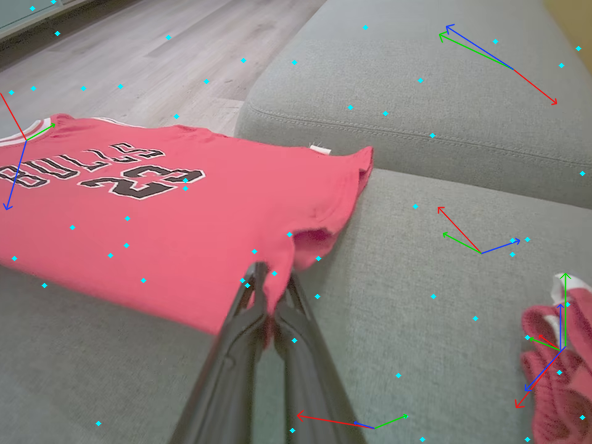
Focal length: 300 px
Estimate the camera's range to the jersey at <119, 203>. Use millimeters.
213 mm
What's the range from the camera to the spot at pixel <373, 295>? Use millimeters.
204 mm
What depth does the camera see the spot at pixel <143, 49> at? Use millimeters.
1582 mm
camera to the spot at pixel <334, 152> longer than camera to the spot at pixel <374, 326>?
Yep
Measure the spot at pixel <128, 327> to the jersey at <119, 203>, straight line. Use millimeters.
90 mm
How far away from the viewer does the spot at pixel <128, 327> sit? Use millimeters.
183 mm
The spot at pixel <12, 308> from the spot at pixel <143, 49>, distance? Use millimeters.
1800 mm
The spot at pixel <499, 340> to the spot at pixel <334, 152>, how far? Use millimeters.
326 mm
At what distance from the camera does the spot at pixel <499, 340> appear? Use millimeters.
187 mm
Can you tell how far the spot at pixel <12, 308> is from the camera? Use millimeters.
191 mm
